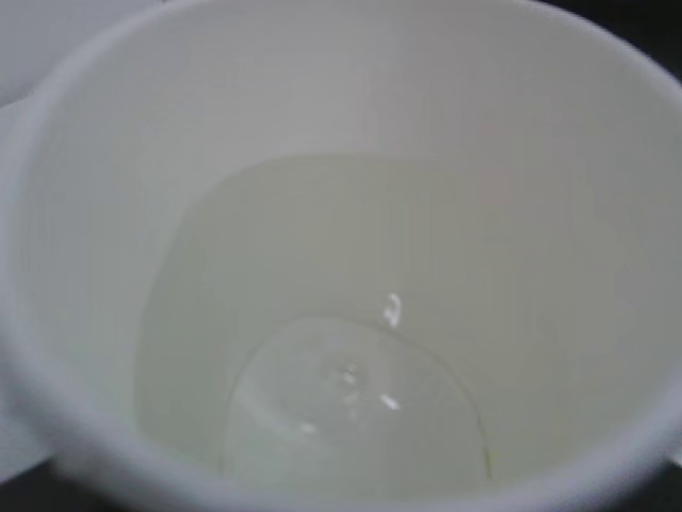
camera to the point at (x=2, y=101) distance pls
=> 39.1 centimeters
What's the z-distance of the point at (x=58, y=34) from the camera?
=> 40.9 centimeters
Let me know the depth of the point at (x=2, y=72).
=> 38.2 centimeters
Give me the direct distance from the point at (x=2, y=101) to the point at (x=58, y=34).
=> 6.7 centimeters
